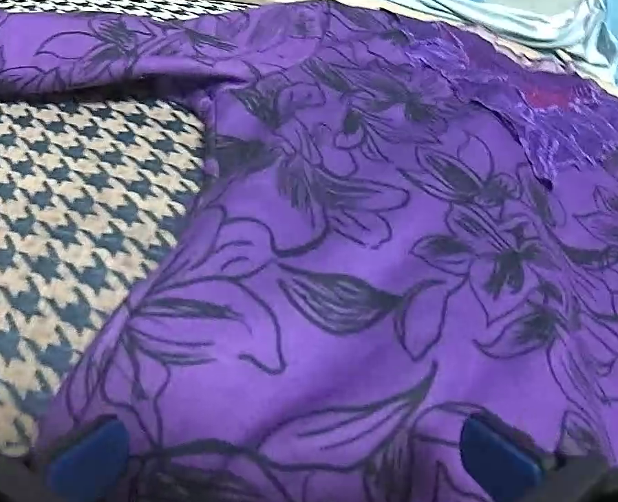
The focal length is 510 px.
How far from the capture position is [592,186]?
34.8 cm

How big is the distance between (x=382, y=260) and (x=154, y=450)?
129 millimetres

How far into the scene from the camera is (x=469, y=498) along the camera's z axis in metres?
0.160

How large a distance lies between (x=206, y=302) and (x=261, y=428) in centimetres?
5.0

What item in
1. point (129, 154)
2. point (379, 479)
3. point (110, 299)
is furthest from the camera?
point (129, 154)

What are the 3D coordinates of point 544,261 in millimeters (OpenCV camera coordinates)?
(127, 4, 257)

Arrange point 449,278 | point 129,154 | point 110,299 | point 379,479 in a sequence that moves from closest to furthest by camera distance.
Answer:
point 379,479 < point 110,299 < point 449,278 < point 129,154

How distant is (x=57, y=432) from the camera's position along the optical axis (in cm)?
14.4

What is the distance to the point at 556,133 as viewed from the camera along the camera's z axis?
0.384m

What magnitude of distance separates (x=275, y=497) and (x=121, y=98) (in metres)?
0.277

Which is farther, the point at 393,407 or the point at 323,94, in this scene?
the point at 323,94

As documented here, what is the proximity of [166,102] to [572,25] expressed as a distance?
44.7 cm

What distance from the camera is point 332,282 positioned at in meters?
0.213

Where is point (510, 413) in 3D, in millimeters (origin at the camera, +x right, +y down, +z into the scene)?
(80, 63, 184)

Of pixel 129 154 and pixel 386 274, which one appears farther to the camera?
pixel 129 154

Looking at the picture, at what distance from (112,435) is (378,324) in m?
0.118

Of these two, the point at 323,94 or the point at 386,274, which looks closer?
the point at 386,274

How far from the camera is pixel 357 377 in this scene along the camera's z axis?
0.186m

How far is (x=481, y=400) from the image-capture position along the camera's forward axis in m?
0.185

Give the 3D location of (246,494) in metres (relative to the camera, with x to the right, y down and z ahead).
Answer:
(-0.020, 0.079, 0.152)

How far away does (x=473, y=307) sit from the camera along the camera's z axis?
220 millimetres

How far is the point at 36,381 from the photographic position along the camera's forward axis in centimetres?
17.1

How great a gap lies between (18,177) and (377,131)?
0.215m
